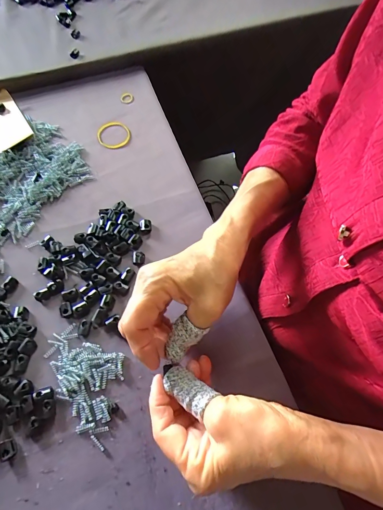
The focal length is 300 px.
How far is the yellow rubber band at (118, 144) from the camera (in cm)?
41.0
